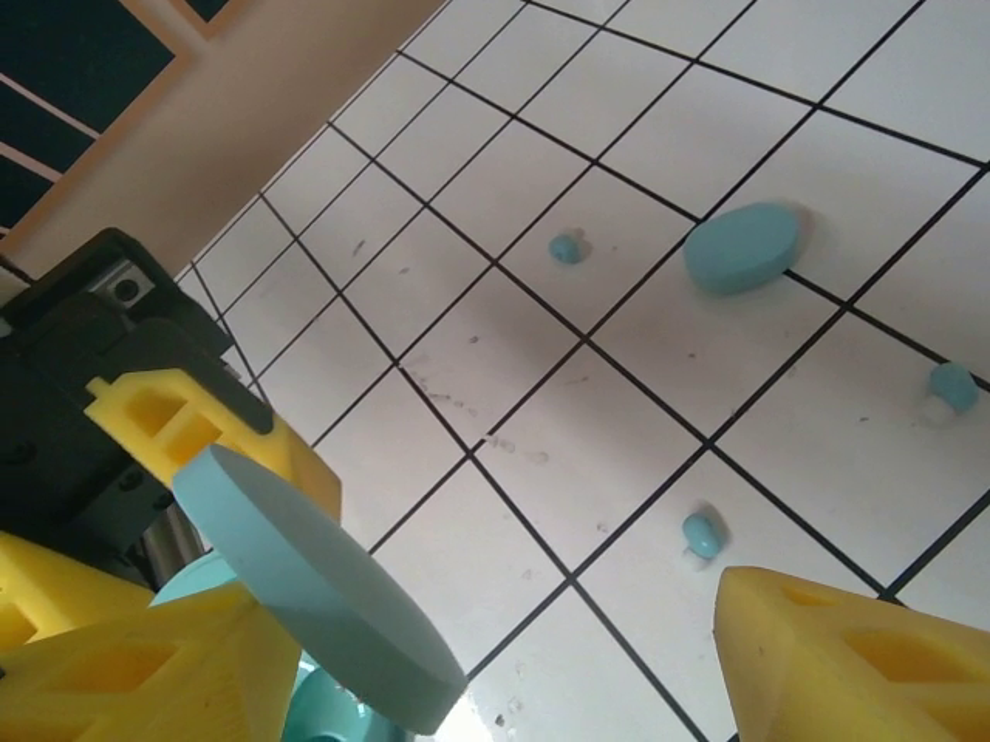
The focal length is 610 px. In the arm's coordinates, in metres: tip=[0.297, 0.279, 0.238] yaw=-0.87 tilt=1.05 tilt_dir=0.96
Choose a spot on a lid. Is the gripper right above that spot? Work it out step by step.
Lid: at (308, 597)
Where the gripper would land: (718, 683)
Gap right in the picture ≈ -0.013 m
Gap up in the picture ≈ -0.002 m
Picture right, in the arm's axes = (cos(yaw), sin(yaw)) = (cos(-0.87), sin(-0.87)) = (0.645, -0.764)
Picture up, in the arm's axes = (-sin(yaw), cos(yaw)) = (0.764, 0.645)
Move = gap right × picture right + gap up × picture up = -0.013 × (0.645, -0.764) + (-0.002) × (0.764, 0.645) = (-0.010, 0.009) m
Target = tip + move = (0.297, 0.279) + (-0.010, 0.009) = (0.287, 0.288) m
Length of the move = √((-0.010)² + 0.009²) = 0.013 m
Lined up (within 0.02 m)? 0.013 < 0.02, so yes
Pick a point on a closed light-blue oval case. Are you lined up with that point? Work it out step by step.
Closed light-blue oval case: at (743, 246)
Where the gripper would land: (718, 683)
Gap right in the picture ≈ 0.057 m
Gap up in the picture ≈ 0.207 m
Picture right, in the arm's axes = (cos(yaw), sin(yaw)) = (cos(-0.87), sin(-0.87)) = (0.645, -0.764)
Picture up, in the arm's axes = (-sin(yaw), cos(yaw)) = (0.764, 0.645)
Move = gap right × picture right + gap up × picture up = 0.057 × (0.645, -0.764) + 0.207 × (0.764, 0.645) = (0.195, 0.090) m
Target = tip + move = (0.297, 0.279) + (0.195, 0.090) = (0.492, 0.369) m
Length of the move = √(0.195² + 0.090²) = 0.215 m
Lined up (within 0.02 m)? 0.215 ≥ 0.02, so no
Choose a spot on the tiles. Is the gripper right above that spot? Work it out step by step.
Tiles: at (568, 246)
Where the gripper would land: (718, 683)
Gap right in the picture ≈ -0.043 m
Gap up in the picture ≈ 0.257 m
Picture right, in the arm's axes = (cos(yaw), sin(yaw)) = (cos(-0.87), sin(-0.87)) = (0.645, -0.764)
Picture up, in the arm's axes = (-sin(yaw), cos(yaw)) = (0.764, 0.645)
Move = gap right × picture right + gap up × picture up = -0.043 × (0.645, -0.764) + 0.257 × (0.764, 0.645) = (0.169, 0.199) m
Target = tip + move = (0.297, 0.279) + (0.169, 0.199) = (0.466, 0.478) m
Length of the move = √(0.169² + 0.199²) = 0.261 m
Lined up (within 0.02 m)? 0.261 ≥ 0.02, so no
